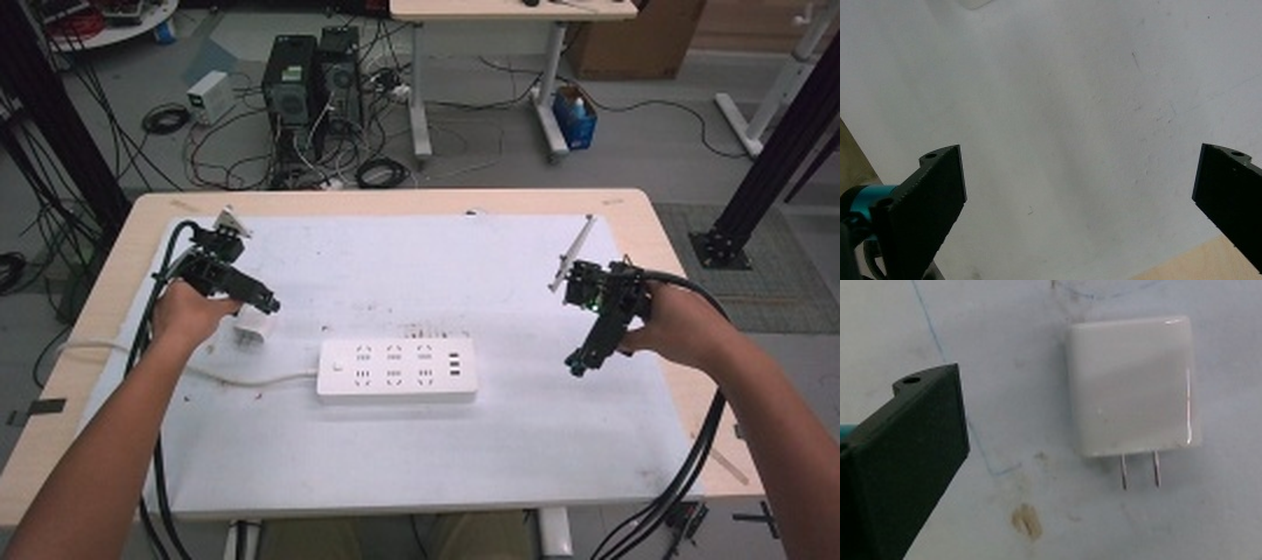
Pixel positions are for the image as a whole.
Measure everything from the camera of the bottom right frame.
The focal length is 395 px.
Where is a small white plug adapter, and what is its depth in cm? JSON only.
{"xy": [1130, 384], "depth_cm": 14.2}
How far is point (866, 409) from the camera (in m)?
0.167
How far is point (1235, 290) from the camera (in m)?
0.169
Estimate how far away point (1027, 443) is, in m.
0.167
